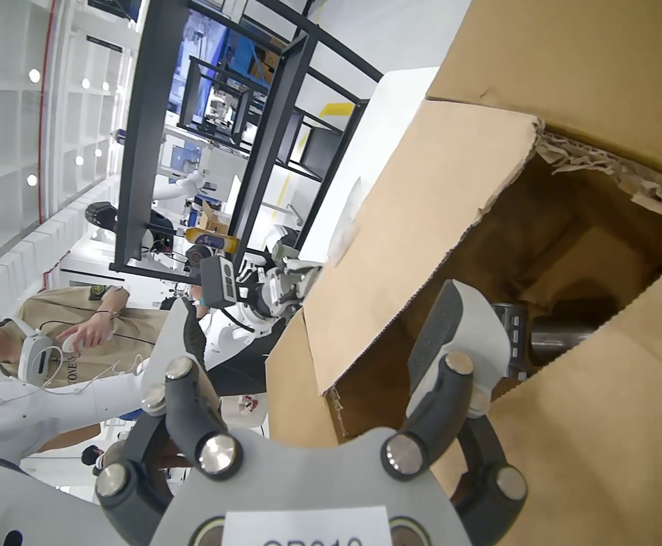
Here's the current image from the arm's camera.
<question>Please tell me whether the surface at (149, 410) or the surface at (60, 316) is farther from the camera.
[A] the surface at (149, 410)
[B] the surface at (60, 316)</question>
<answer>B</answer>
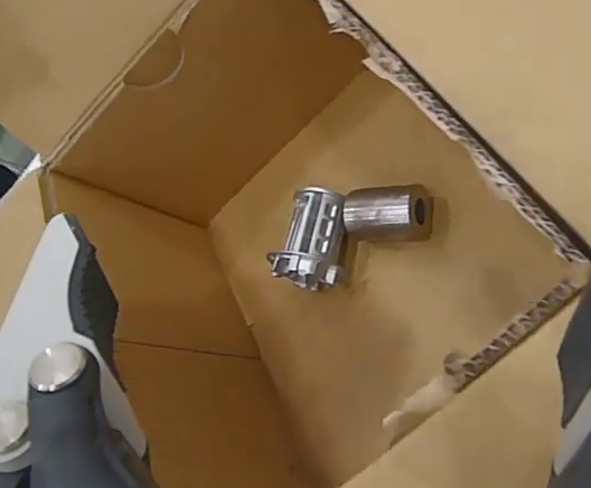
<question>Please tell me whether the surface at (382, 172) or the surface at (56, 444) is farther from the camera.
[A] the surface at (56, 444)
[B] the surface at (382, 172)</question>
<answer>B</answer>
